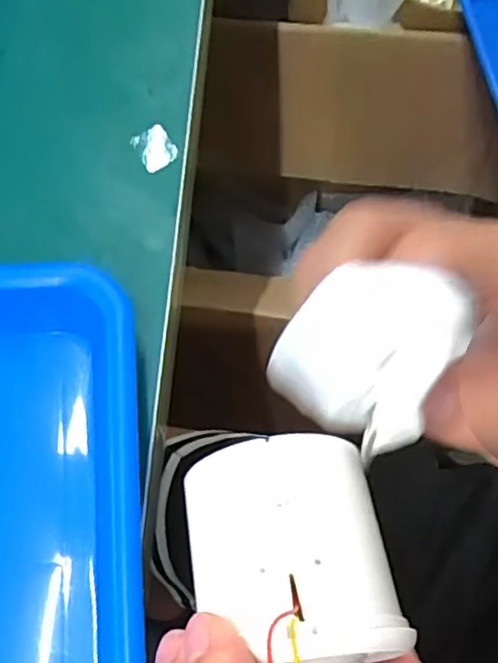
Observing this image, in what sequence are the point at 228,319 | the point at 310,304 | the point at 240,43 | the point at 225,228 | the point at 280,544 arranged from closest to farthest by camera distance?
the point at 280,544 → the point at 310,304 → the point at 228,319 → the point at 240,43 → the point at 225,228

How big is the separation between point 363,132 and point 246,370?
348 mm

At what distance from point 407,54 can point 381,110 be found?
2.36 inches

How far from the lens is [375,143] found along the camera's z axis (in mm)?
853

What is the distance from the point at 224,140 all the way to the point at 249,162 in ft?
0.184

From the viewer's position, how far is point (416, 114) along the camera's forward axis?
0.832m

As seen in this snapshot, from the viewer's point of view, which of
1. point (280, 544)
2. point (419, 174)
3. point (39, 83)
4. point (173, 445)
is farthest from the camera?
point (419, 174)

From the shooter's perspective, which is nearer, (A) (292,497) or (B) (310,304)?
(A) (292,497)

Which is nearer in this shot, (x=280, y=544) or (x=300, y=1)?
(x=280, y=544)

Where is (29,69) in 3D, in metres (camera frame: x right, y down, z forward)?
(-0.124, -0.140, 0.386)

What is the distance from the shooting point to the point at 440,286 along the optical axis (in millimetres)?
160

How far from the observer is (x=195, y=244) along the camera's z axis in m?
1.024

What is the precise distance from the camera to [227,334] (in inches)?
25.93

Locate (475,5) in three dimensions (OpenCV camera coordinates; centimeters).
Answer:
(23.8, -33.3, 79.3)

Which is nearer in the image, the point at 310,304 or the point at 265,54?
the point at 310,304

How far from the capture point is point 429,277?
0.531ft

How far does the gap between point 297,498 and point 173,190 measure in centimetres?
21.2

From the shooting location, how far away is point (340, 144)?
2.811 feet

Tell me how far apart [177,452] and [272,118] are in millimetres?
500

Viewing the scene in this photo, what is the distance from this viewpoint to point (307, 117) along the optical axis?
831mm

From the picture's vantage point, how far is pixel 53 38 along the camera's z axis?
0.395 metres

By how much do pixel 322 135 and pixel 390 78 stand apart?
9.3 cm

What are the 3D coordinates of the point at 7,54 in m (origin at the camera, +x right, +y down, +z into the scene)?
(-0.137, -0.149, 0.388)
